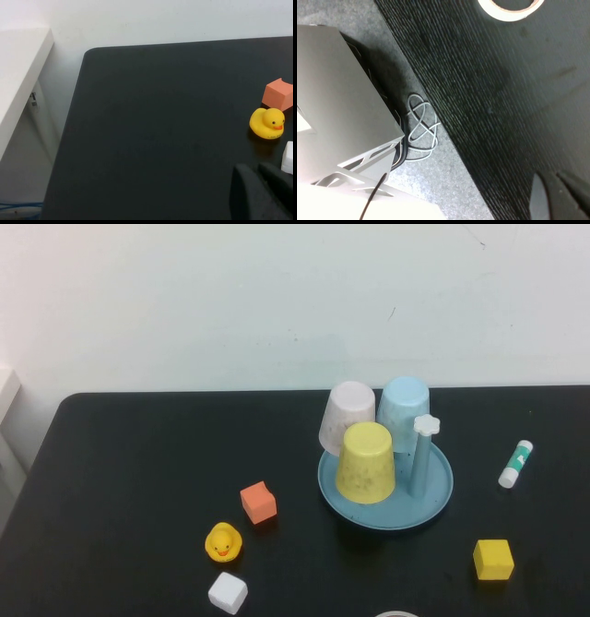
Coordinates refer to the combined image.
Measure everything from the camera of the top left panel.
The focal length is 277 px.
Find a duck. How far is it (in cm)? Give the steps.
Position in the image: (267, 124)
Endpoints: (266, 139), (267, 109)
Size in the image = sqrt((267 - 266)^2 + (139 - 109)^2) = 30 px
True size ≈ 4.6 cm
Distance = focal length * true size / size in the image = 277 * 4.6 / 30 = 42.5 cm
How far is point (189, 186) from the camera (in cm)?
36.2
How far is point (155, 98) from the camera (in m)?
0.506
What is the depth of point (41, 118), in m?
0.696
